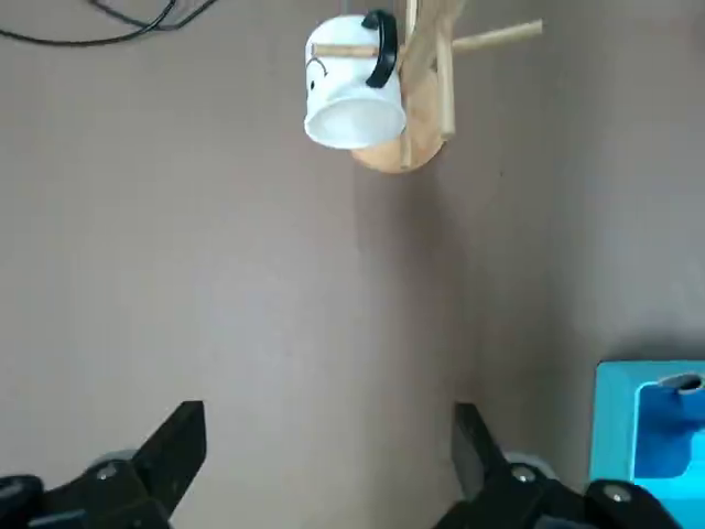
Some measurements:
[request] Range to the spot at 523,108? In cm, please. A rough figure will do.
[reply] 58
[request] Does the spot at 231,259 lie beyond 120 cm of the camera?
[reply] No
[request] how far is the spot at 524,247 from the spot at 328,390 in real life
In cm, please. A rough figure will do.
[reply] 35
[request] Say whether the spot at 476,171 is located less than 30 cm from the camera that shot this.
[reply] No
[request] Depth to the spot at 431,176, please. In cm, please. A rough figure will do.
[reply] 58
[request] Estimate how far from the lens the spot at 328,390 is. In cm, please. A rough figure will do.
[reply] 62
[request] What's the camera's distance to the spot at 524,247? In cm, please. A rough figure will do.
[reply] 60
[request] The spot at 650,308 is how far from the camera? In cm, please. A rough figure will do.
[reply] 62
